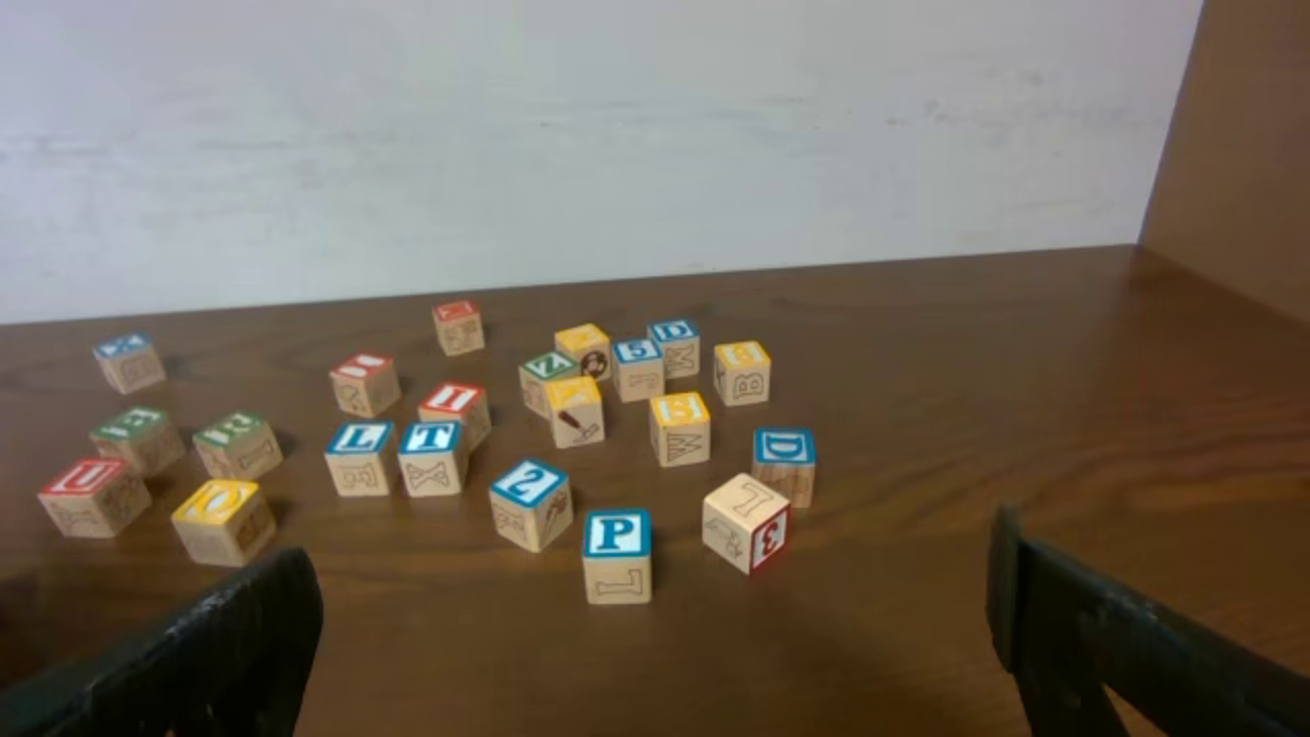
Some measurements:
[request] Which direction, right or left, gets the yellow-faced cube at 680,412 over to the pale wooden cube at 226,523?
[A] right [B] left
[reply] B
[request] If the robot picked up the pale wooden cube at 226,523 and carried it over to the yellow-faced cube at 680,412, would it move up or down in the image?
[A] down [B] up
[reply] B
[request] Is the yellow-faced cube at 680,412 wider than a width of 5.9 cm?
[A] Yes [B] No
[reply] B
